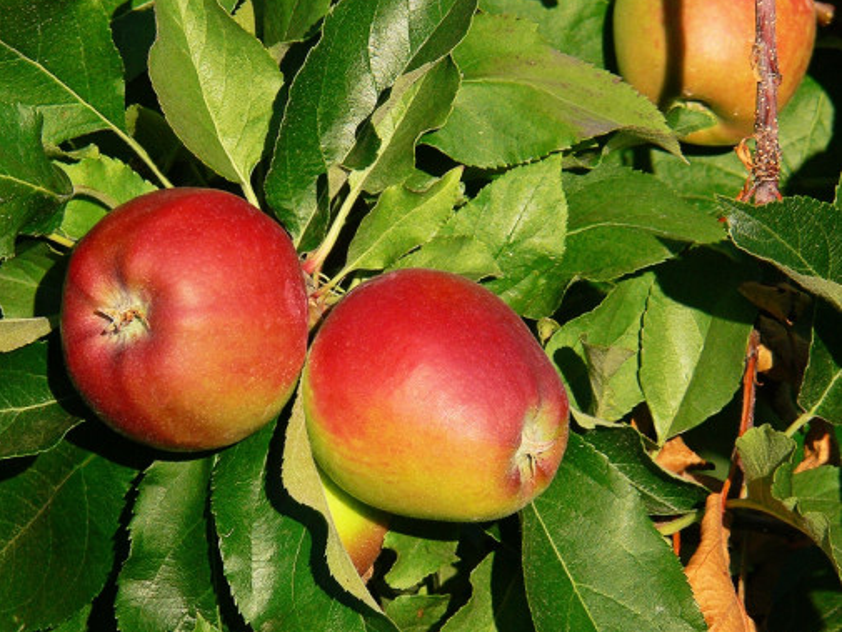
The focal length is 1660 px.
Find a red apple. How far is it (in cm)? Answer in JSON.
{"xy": [434, 399], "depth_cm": 40.4}
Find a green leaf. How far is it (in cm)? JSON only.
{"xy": [307, 592], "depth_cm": 43.3}
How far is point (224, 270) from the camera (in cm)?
39.8
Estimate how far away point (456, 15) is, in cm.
43.1
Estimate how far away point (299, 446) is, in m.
0.421
